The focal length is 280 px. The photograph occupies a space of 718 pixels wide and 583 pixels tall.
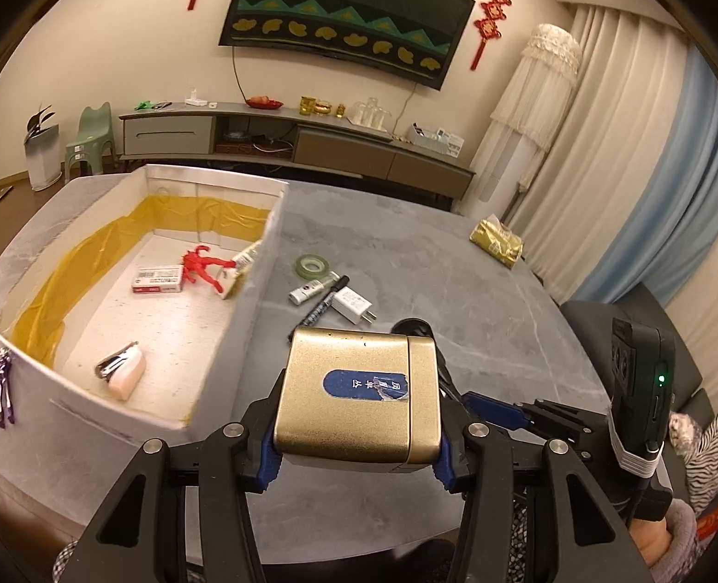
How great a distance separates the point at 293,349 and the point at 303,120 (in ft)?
5.176

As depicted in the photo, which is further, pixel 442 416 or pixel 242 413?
pixel 242 413

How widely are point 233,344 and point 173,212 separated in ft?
0.912

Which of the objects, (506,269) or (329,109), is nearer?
(506,269)

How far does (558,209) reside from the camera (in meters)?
1.510

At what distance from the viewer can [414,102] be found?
5.257 feet

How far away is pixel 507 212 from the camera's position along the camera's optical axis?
189.8 cm

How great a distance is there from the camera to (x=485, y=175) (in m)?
1.688

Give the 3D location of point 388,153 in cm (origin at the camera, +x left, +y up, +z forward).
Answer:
(-17.3, 80.5, 151.5)

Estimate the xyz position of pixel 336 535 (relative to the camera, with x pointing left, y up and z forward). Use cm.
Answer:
(1.9, -20.6, 17.4)

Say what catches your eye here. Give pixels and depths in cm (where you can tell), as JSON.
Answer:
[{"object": "gold tin", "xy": [356, 395], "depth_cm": 8.3}, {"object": "counter", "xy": [448, 285], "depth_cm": 48.9}, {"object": "box", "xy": [245, 340]}]

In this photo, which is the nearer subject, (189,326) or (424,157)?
(189,326)

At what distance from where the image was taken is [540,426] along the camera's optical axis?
0.162m

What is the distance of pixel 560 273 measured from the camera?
1524 mm

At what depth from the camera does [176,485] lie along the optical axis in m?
0.057

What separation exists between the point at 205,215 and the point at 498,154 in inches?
73.39

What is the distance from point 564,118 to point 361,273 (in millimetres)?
2042

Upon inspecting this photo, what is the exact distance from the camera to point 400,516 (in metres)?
0.198
